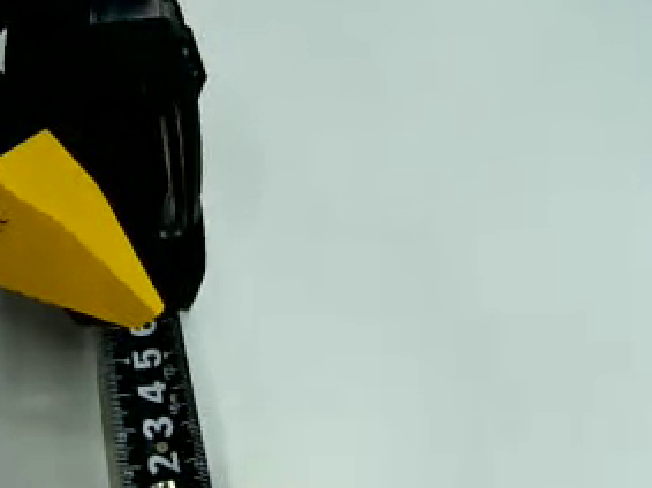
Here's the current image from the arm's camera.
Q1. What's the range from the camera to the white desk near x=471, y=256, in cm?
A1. 19.1 centimetres

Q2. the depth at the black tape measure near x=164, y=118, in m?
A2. 0.099 metres

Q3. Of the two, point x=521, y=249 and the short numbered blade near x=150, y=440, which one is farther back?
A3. point x=521, y=249

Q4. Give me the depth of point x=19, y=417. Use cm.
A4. 11.7 centimetres

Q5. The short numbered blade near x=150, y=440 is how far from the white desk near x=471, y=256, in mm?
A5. 138 millimetres

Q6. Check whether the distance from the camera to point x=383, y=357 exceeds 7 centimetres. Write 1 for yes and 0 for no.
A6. 1

